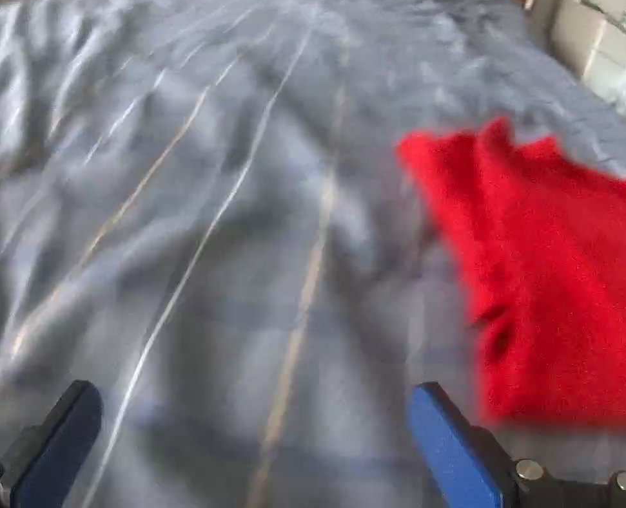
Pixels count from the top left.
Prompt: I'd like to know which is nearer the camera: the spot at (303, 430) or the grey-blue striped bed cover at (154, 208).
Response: spot at (303, 430)

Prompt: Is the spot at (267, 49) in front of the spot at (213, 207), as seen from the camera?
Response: Nope

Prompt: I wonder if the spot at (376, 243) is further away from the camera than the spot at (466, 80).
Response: Nope

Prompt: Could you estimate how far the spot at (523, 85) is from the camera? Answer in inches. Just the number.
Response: 20.1

